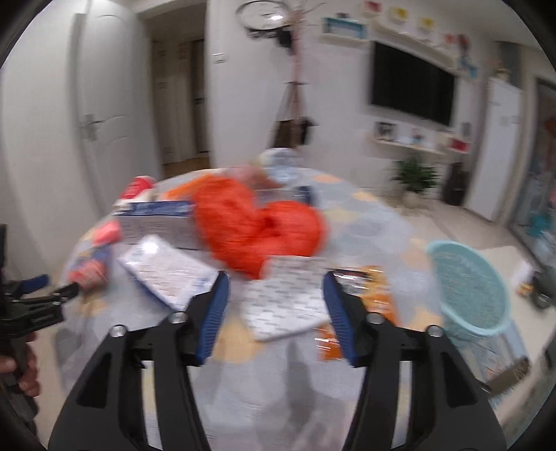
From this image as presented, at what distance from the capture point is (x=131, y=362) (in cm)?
5.2

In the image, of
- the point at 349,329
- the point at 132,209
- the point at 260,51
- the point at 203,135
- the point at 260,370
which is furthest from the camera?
the point at 203,135

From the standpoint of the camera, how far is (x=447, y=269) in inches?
16.66

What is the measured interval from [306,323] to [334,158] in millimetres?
1857

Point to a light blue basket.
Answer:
(469, 284)

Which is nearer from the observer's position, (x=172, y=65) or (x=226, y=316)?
(x=226, y=316)

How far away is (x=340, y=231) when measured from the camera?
307 millimetres

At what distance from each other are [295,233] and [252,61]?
5.726 ft

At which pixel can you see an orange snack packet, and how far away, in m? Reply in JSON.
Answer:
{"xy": [375, 298], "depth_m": 0.199}

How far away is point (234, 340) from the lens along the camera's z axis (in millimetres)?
177

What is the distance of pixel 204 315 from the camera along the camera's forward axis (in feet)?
0.256

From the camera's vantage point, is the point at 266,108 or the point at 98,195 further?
the point at 266,108

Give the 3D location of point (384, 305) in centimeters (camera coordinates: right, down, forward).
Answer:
(10.8, 8.1, 18.9)

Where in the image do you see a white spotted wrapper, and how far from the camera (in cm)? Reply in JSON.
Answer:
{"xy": [285, 302], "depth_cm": 19.8}

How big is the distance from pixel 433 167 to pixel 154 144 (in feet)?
10.221

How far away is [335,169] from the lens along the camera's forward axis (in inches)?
74.49

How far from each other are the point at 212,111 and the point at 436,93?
2.128 metres

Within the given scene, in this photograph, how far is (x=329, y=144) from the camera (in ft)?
5.753

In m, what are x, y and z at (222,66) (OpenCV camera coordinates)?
(-0.448, -1.296, 1.345)

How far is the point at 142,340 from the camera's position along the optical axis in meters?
0.063
